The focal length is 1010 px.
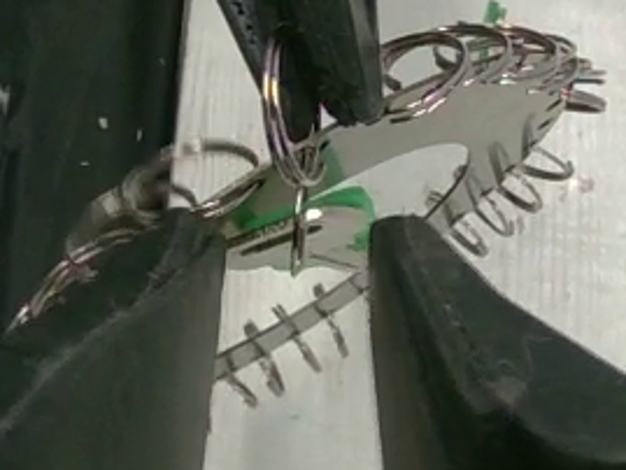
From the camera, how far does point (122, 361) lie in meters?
0.096

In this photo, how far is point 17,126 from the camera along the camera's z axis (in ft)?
1.252

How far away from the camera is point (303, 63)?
147mm

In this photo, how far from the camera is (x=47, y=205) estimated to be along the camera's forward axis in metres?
0.377

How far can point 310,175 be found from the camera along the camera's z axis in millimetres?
155

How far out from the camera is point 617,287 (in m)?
0.359

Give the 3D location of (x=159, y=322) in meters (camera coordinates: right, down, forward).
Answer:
(-0.016, 0.009, 0.106)

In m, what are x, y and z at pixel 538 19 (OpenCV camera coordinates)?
(0.085, -0.081, 0.375)

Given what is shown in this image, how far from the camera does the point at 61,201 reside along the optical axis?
1.237 feet

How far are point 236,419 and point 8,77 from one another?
0.510ft

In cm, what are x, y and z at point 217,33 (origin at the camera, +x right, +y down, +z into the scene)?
(-3.7, -7.8, 38.3)

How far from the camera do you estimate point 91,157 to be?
0.379 meters

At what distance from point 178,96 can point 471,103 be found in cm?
22.7

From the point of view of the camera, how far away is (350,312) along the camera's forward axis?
364mm

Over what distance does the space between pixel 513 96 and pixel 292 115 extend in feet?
0.162
